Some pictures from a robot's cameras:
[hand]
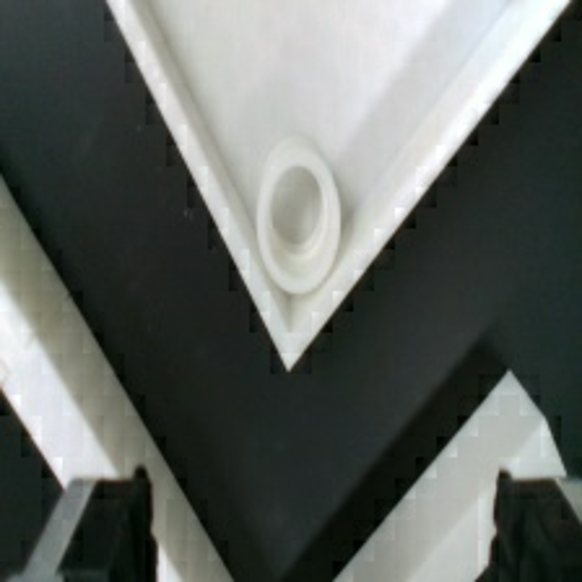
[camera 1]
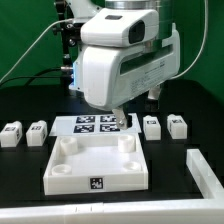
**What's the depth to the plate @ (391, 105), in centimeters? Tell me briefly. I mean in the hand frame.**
In camera coordinates, the plate @ (391, 105) has a depth of 17.8 cm.

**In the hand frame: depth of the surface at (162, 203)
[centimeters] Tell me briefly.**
From the lens, the surface at (162, 203) is about 18.4 cm away.

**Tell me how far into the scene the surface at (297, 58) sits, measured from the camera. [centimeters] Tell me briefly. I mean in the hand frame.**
The depth of the surface at (297, 58) is 17.4 cm.

